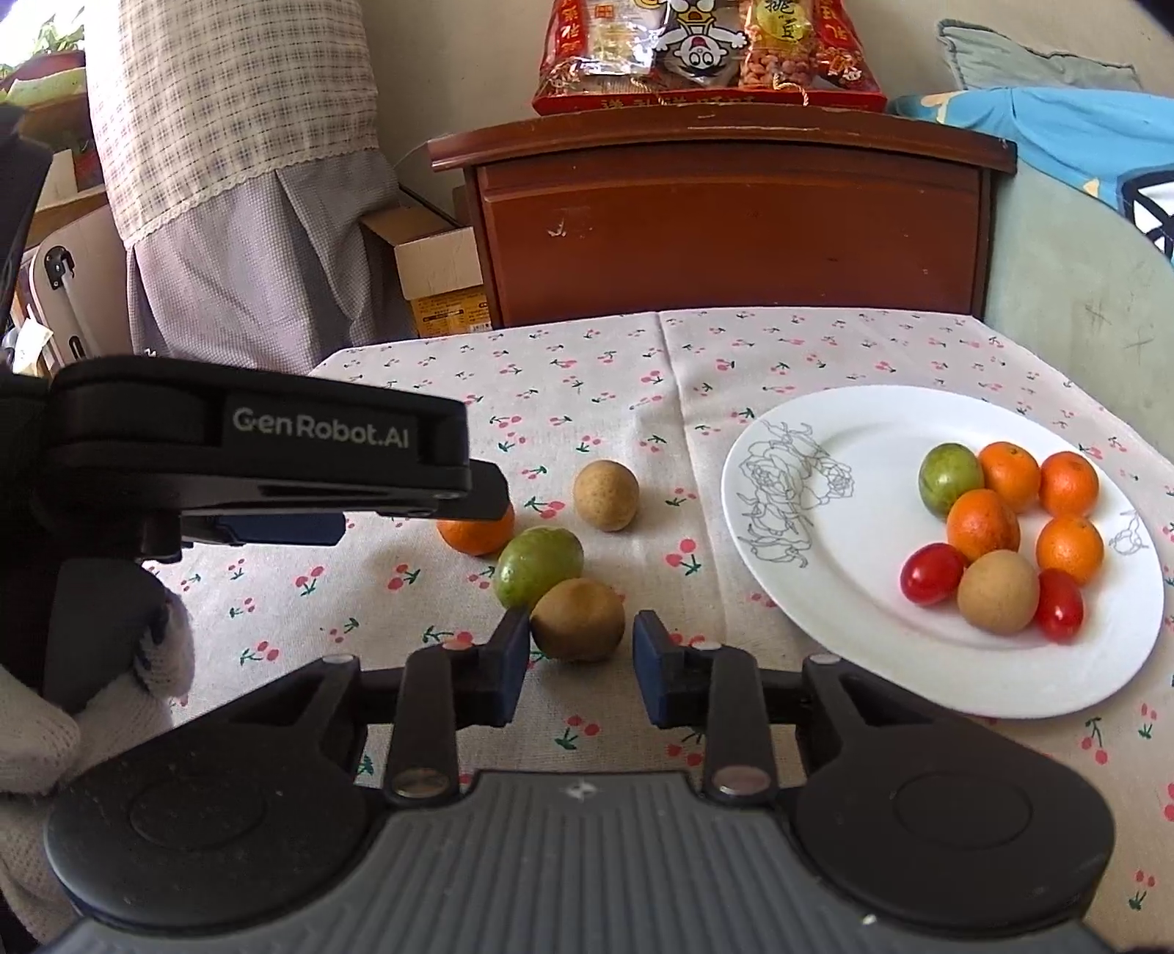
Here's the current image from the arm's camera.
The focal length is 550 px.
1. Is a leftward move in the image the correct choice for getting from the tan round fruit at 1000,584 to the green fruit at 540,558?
Yes
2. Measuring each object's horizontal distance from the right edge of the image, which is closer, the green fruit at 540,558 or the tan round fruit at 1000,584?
The tan round fruit
